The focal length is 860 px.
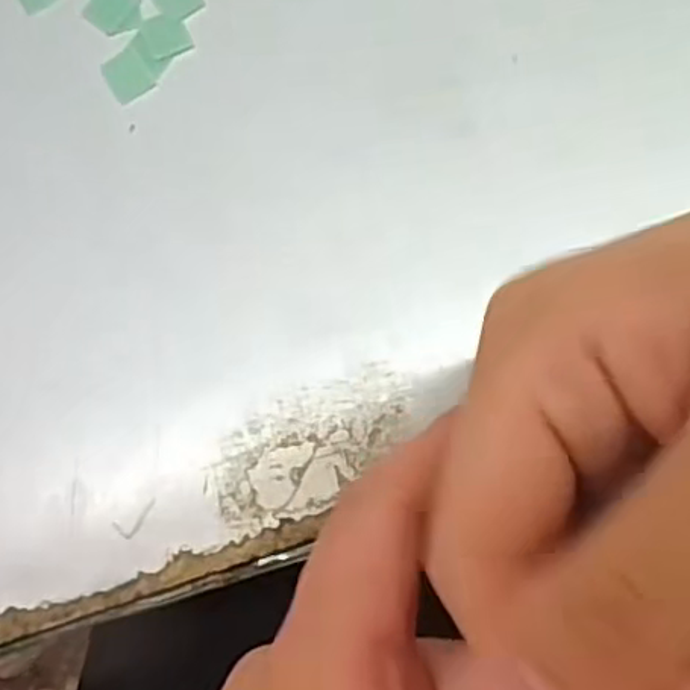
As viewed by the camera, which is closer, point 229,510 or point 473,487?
point 473,487

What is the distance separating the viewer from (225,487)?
0.643ft

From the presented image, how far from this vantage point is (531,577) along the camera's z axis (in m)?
0.116

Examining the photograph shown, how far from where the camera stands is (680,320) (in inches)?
4.64

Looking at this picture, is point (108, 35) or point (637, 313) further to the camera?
point (108, 35)

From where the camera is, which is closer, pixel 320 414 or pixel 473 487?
pixel 473 487

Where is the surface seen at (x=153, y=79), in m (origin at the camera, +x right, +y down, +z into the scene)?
(-0.048, -0.066, 0.212)

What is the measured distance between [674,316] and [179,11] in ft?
0.500

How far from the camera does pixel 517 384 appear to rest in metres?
0.128

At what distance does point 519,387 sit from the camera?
12.8 centimetres

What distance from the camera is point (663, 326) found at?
0.119 m

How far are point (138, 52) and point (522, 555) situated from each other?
0.516 feet

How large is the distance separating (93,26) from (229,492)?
0.122 m

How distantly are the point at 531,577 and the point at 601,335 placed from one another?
0.035 m

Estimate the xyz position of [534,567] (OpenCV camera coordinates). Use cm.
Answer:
(2.5, 3.0, 11.7)

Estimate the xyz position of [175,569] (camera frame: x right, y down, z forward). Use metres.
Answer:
(-0.038, 0.051, 0.195)

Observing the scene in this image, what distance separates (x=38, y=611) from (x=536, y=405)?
129 millimetres

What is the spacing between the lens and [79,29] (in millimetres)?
216

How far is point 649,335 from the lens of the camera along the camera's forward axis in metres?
0.120

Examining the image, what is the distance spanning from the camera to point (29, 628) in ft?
0.640

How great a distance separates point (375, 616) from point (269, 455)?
2.66 inches
